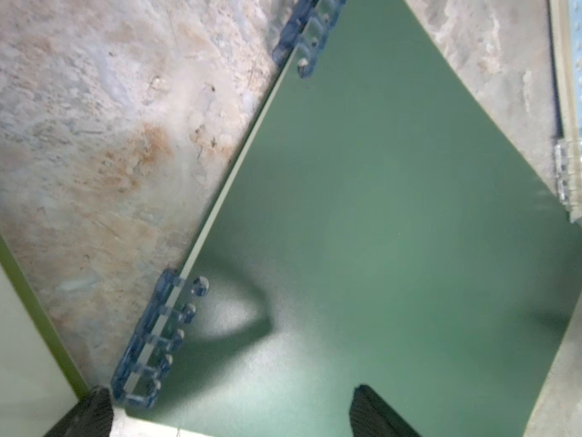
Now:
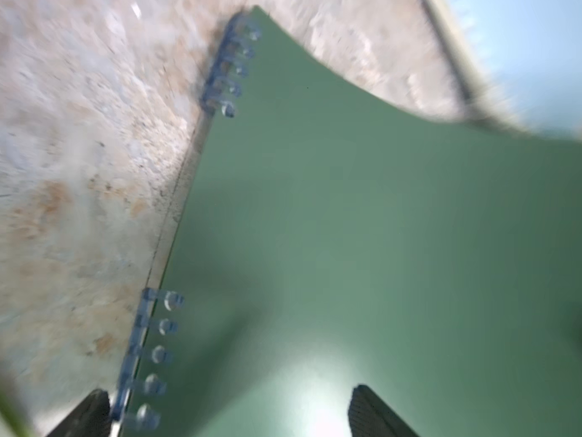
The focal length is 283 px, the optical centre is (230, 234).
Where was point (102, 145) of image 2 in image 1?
[212, 89]
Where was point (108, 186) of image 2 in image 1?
[213, 142]
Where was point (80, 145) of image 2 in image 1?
[188, 84]
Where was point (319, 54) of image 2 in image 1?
[449, 26]
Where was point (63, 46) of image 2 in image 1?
out of view
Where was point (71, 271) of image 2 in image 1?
[162, 237]
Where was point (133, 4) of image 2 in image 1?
out of view
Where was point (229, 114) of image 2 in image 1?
moved
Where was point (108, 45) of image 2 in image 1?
out of view
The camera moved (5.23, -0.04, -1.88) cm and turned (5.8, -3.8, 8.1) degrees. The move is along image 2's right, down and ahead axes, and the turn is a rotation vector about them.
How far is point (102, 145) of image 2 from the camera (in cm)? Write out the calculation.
Same point in image 1: (212, 89)
Lens distortion: small, but non-square pixels can throw off triangulation
Depth ≈ 12.8 cm
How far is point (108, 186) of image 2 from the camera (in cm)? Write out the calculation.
Same point in image 1: (213, 142)
Lens distortion: small
Without the rotation = (213, 142) rotated by (-5.8, 3.8, -8.1) degrees = (222, 175)
Disparity in x = 222 - 108 = 114 px
Pixels from centre = 222 - 230 = -8 px
Depth = (focal length * move right - pixels from centre * move ahead) / disparity = (283 * 5.23 - (-8) * (-1.88)) / 114 = (1480.09 - 15.04) / 114 = 1465.05 / 114 = 12.9 cm
